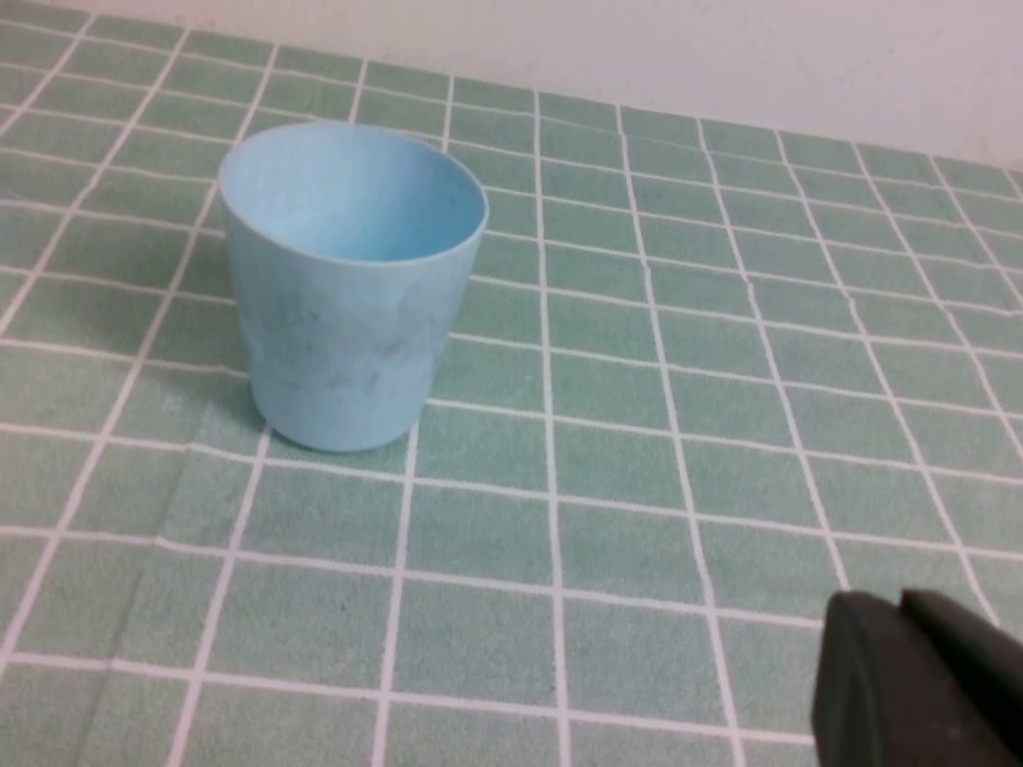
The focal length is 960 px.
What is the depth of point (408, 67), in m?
0.587
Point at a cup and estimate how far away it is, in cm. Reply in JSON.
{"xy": [354, 222], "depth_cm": 34.0}
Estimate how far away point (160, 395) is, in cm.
33.8
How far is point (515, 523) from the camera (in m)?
0.323
